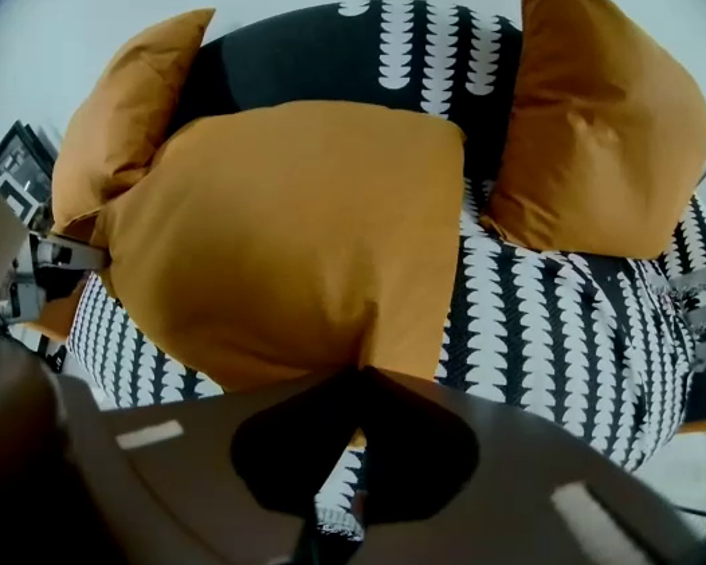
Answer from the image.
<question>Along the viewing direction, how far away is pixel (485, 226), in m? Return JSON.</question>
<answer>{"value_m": 0.256}</answer>
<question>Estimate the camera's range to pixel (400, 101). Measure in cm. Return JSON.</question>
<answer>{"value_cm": 24.6}</answer>
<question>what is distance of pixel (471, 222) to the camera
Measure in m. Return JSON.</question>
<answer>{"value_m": 0.261}</answer>
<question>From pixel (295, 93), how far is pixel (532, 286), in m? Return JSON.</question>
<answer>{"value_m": 0.471}</answer>
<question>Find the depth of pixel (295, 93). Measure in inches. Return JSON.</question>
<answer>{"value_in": 10.3}</answer>
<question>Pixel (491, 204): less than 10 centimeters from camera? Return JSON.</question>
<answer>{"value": false}</answer>
